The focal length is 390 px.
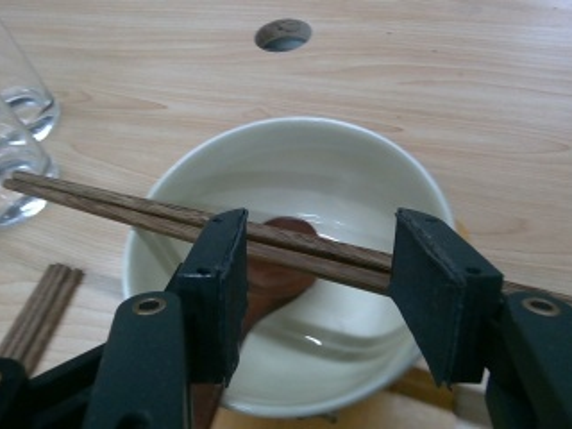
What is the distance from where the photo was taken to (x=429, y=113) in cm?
26.1

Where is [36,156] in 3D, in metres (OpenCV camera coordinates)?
(-0.161, -0.038, 0.250)

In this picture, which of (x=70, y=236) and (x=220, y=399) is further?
(x=70, y=236)

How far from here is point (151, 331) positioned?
0.061 meters

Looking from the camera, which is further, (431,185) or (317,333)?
(317,333)

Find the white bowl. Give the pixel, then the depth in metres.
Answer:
(331,179), 0.187 metres

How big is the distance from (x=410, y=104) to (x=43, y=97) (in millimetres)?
280

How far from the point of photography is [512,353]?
0.204ft

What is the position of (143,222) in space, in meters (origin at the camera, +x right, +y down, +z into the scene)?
(-0.055, 0.003, 0.150)

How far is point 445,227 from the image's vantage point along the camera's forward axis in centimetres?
9.0

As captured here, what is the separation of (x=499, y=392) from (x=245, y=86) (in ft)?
0.912

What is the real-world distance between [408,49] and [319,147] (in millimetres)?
178

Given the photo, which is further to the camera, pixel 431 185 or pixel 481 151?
pixel 481 151

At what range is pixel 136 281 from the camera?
0.143 metres

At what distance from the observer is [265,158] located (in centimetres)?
18.4

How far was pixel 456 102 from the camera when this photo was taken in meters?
0.263

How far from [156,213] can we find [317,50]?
0.227m

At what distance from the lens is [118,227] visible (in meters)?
0.241
